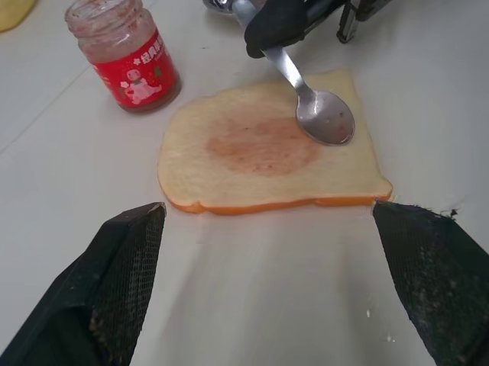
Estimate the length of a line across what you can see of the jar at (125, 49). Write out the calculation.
Physical size ≈ 5.3 cm
Edge pixels: (94, 66), (158, 32)
Size in the image = √((158 - 94)² + (66 - 32)²) = 72 px
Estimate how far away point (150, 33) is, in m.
0.215
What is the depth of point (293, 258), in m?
0.154
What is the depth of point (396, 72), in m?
0.213
